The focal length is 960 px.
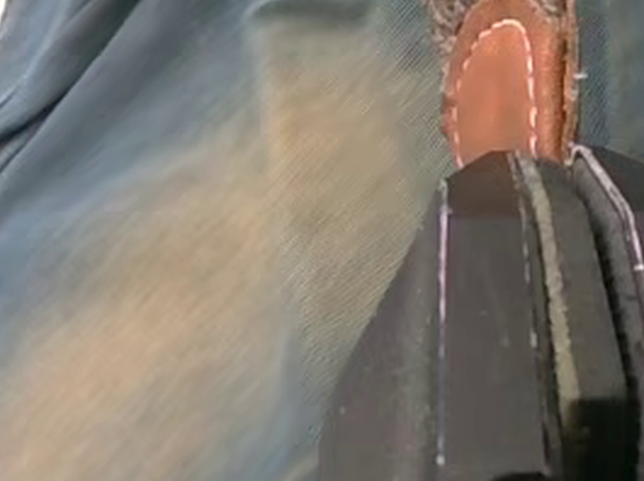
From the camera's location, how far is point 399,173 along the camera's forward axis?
0.198m

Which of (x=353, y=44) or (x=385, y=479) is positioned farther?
(x=353, y=44)

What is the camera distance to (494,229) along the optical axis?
0.232ft

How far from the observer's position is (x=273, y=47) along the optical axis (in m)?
0.245

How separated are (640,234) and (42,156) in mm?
267

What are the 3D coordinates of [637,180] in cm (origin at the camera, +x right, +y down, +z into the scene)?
(2.6, -0.5, 7.7)

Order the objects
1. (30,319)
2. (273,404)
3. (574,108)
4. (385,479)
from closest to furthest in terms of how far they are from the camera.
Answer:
(385,479) < (574,108) < (273,404) < (30,319)

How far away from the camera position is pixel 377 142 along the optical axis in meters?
0.206

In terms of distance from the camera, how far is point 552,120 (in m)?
0.096

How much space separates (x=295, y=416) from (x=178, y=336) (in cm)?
4.9

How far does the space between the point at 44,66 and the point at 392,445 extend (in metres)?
0.273

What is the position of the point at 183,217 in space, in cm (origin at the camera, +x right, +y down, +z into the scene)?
(-3.4, -0.6, 25.1)

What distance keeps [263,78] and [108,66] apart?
0.230 feet

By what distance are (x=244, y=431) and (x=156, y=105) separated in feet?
0.364

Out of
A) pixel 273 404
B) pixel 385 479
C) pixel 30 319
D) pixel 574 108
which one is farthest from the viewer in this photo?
pixel 30 319

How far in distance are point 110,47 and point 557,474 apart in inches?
10.15

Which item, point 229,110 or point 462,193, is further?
point 229,110

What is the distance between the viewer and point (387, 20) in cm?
21.7

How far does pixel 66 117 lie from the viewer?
304 mm

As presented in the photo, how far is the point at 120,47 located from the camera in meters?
0.292

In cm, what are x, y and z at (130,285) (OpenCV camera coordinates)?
(-4.8, 1.1, 25.7)

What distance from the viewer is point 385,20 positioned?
218 millimetres
